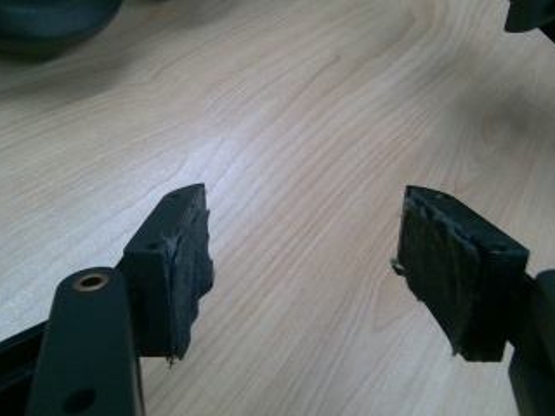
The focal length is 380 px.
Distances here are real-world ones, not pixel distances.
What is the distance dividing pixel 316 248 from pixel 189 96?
0.11 m

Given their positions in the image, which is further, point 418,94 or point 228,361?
point 418,94

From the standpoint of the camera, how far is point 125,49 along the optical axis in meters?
0.21

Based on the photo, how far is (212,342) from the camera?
0.16 meters

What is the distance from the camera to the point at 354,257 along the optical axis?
20.8 centimetres

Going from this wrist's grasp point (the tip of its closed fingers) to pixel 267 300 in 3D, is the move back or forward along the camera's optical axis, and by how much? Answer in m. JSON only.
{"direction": "forward", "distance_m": 0.064}

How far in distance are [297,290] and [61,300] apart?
0.13 meters

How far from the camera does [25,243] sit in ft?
0.48

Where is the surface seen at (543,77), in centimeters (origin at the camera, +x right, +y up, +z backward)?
(29.0, 14.3, -41.5)

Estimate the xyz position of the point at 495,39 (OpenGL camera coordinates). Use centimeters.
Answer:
(23.4, 18.2, -40.8)

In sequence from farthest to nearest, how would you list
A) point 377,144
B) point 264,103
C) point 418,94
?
point 418,94 → point 377,144 → point 264,103

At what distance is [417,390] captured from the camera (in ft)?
0.62

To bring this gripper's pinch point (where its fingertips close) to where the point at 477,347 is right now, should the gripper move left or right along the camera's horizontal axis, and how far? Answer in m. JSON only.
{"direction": "right", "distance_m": 0.035}

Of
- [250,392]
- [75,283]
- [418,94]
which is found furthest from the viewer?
[418,94]

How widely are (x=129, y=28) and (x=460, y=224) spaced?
210 millimetres

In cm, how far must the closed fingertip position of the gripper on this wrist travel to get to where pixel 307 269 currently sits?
8.6

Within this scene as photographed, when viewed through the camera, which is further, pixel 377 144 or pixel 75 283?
pixel 377 144

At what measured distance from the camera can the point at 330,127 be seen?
244 millimetres

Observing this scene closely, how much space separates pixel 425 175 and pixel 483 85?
154 millimetres

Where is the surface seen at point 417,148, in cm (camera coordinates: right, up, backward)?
(9.9, 4.3, -27.1)

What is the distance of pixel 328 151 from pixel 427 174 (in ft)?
0.26

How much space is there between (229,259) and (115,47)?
0.436 feet

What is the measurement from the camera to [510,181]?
0.988ft

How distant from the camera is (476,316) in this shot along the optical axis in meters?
0.08

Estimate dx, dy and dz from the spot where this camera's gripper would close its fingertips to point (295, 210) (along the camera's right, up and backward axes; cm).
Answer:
(0.3, 0.1, -9.3)

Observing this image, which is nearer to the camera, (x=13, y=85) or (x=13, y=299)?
(x=13, y=299)

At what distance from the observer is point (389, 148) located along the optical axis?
0.26 metres
